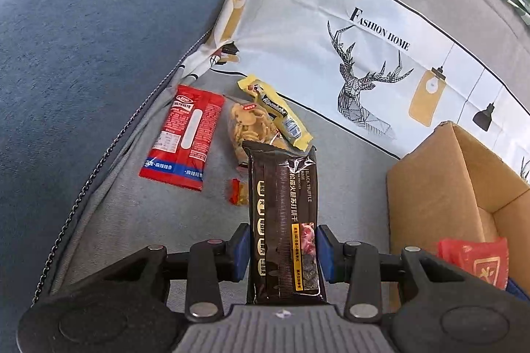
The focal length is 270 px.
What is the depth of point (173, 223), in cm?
22.6
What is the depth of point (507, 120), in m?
0.496
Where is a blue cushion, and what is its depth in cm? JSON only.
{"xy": [91, 48], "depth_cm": 13.4}
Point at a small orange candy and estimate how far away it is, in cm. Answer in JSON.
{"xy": [239, 193], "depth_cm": 26.4}
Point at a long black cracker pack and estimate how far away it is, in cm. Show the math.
Pixel: (282, 213)
Edges: (249, 224), (317, 222)
Size in the image = sqrt((317 - 249)**2 + (224 - 222)**2) = 68 px
Actual size ~ 3.6 cm
Distance = focal length * actual size / size in the image = 270 * 3.6 / 68 = 14.3 cm
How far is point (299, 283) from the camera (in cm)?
13.2
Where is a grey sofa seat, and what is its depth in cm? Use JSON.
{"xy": [164, 213], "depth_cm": 22.8}
